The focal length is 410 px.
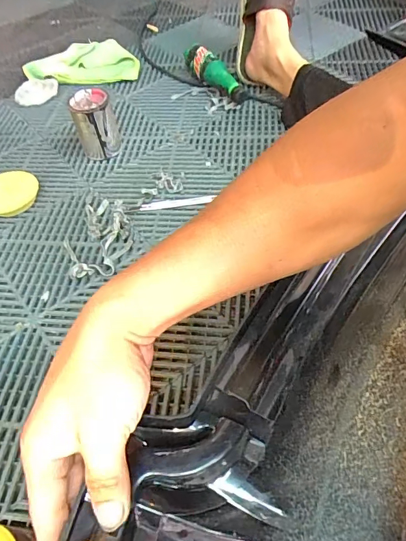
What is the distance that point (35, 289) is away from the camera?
0.601m

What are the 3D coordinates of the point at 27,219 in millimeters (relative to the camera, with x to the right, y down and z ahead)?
(-295, -86, 690)

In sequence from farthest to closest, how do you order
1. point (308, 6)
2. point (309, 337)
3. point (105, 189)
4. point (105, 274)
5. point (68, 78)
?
point (308, 6), point (68, 78), point (105, 189), point (105, 274), point (309, 337)

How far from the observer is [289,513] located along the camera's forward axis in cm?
27.5

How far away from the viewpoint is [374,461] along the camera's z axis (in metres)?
0.311

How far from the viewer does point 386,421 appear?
0.327m

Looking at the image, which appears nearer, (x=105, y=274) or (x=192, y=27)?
(x=105, y=274)

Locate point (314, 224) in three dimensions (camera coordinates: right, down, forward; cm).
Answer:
(6.6, -2.7, 24.3)

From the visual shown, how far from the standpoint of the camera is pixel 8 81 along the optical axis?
37.24 inches

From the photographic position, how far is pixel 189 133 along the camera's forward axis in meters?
0.793

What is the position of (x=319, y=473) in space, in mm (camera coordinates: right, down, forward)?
(84, 146, 295)

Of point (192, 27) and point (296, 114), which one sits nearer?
point (296, 114)

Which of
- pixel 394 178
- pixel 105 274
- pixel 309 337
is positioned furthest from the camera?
pixel 105 274

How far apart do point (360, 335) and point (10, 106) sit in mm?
880

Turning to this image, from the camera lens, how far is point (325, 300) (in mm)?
345

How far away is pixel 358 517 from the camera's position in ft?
0.946

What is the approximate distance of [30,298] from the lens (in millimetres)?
591

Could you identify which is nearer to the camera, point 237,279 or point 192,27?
point 237,279

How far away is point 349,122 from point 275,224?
71mm

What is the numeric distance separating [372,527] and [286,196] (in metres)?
0.236

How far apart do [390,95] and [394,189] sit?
5.2 centimetres

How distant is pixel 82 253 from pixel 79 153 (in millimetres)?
246

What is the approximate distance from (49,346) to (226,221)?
390mm
